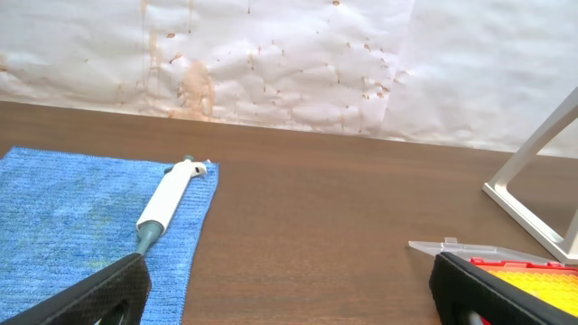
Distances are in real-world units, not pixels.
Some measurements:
Question: What is the distance between the point at (194, 90) and the point at (243, 87), measured point to point? Roughly is fine.
Answer: approximately 10 centimeters

Question: Determine whether the point at (194, 90) or the point at (246, 163) is closer to the camera.
Answer: the point at (246, 163)

Question: For this image, determine the depth of the point at (29, 279). Roughly is fine.
Answer: approximately 26 centimeters

Question: The point at (23, 195) is how far from the camera? Roughly is fine.
Answer: approximately 35 centimeters

Question: I'm wondering how far the point at (23, 195) is from the point at (209, 303). Roughly is fine.
Answer: approximately 27 centimeters

Question: Next, the distance between the point at (246, 163) and the point at (29, 279). Roughly is fine.
Answer: approximately 30 centimeters

Question: distance from camera to the point at (200, 274)? Roughly is fine.
Answer: approximately 29 centimeters

